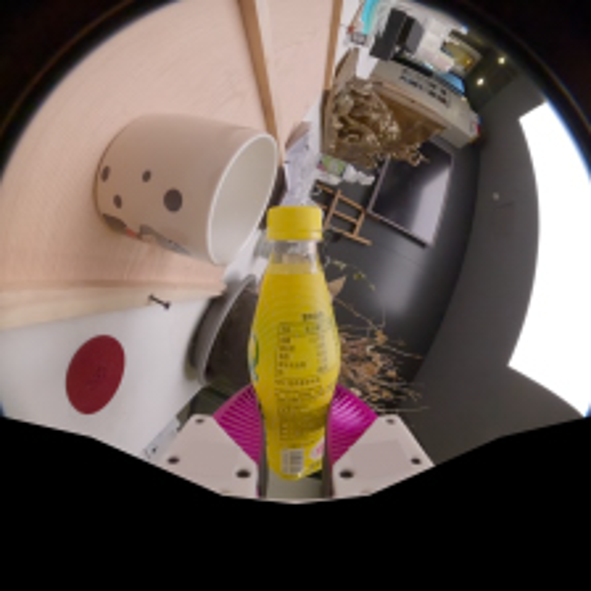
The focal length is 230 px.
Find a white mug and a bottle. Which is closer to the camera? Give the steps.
White mug: at (199, 188), depth ≈ 8.2 cm
Bottle: at (294, 346), depth ≈ 10.3 cm
Compare the depths: 8.2 < 10.3
Closer: white mug
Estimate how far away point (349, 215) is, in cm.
247.9
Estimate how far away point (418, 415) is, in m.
2.255
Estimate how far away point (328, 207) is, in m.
2.483
